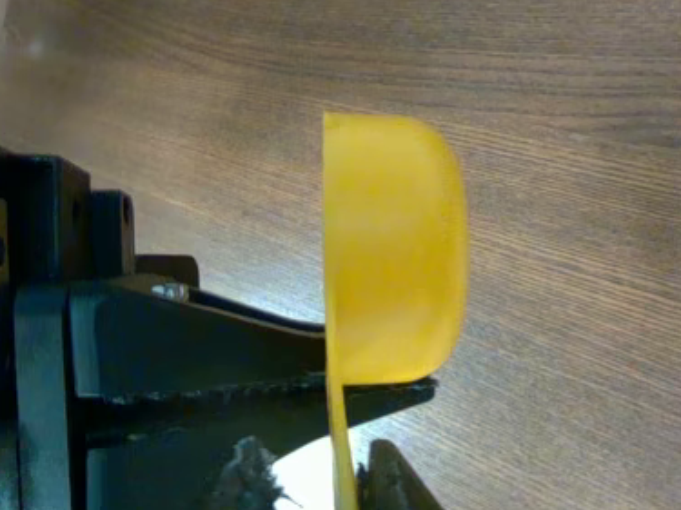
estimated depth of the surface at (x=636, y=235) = 0.263 m
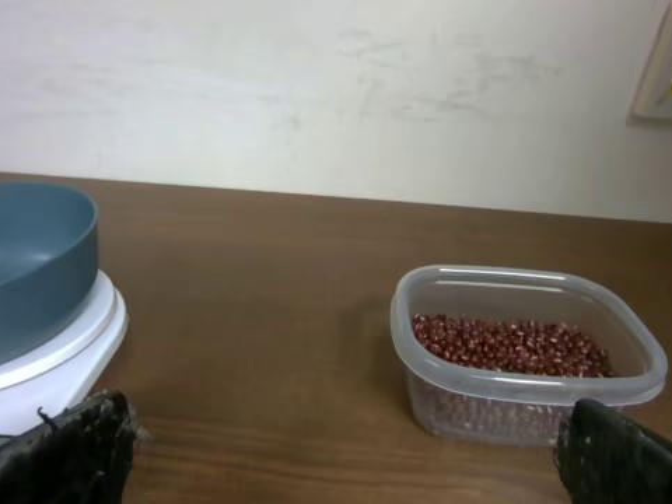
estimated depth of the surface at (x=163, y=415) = 0.302 m
